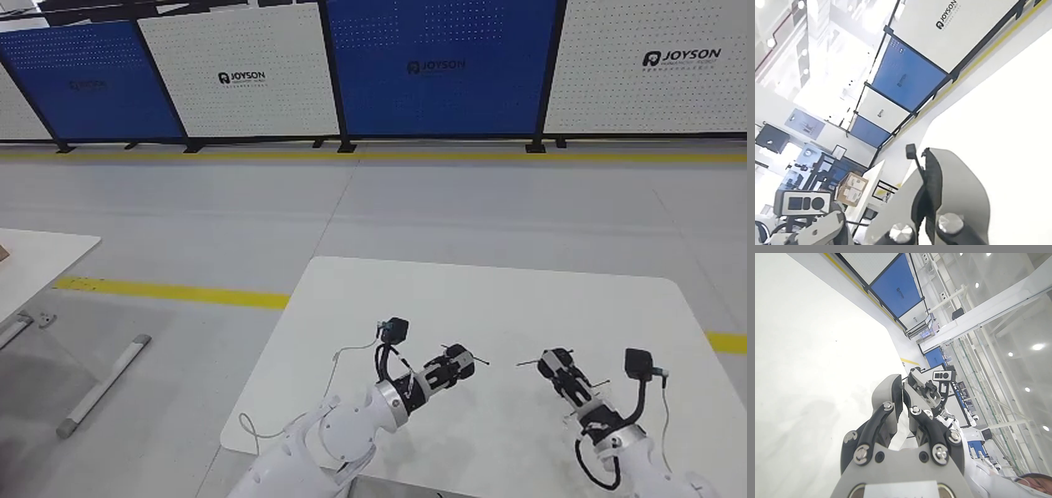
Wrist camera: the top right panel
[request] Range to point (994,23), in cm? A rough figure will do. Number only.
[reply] 227
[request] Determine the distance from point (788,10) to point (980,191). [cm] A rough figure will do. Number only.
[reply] 594
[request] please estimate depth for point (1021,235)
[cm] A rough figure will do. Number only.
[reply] 22
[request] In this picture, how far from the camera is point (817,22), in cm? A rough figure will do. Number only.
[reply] 567
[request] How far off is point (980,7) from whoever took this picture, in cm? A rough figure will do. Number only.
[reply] 219
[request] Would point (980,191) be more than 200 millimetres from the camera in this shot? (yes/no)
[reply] no
